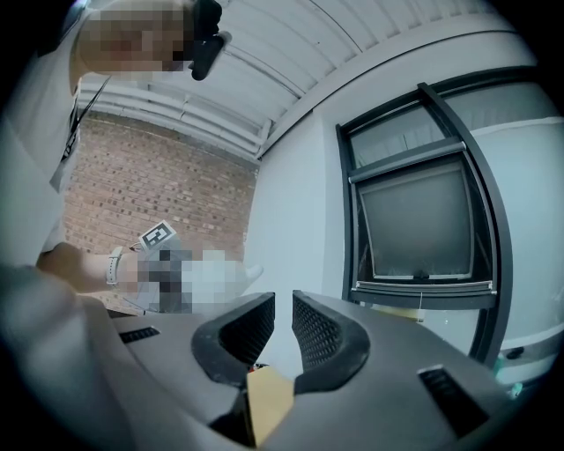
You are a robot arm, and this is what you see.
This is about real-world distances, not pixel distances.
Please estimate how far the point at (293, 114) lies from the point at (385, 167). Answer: About 108.5 centimetres
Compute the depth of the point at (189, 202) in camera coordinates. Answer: About 124.0 centimetres
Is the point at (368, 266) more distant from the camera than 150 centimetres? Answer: No
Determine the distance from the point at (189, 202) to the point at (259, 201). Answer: About 77.1 centimetres
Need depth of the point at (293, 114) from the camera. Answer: About 117.5 centimetres
